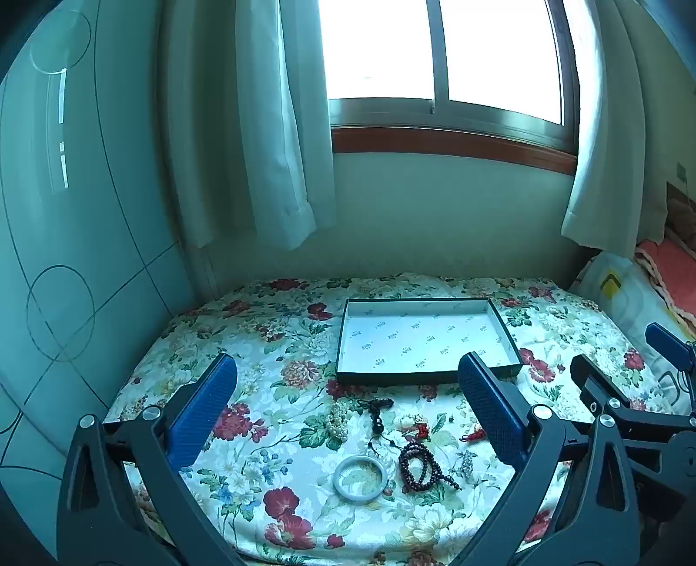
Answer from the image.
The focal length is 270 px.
| point (297, 423) distance from viewpoint (centimetres) | 36.6 |
| point (375, 57) distance from viewpoint (centimetres) | 62.4 |
| farthest of point (554, 301) and point (488, 459) | point (554, 301) |
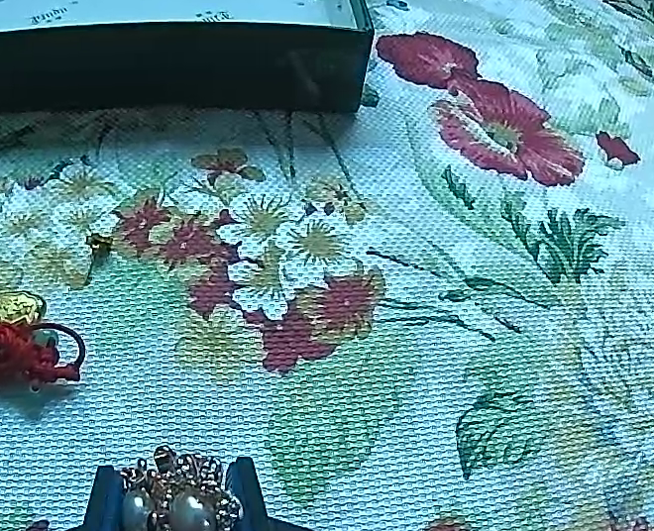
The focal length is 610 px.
| point (185, 447) distance from viewpoint (centimetres) | 13.3 |
| point (185, 391) distance from viewpoint (centimetres) | 14.2 |
| farthest of point (564, 56) and point (36, 455) | point (564, 56) |
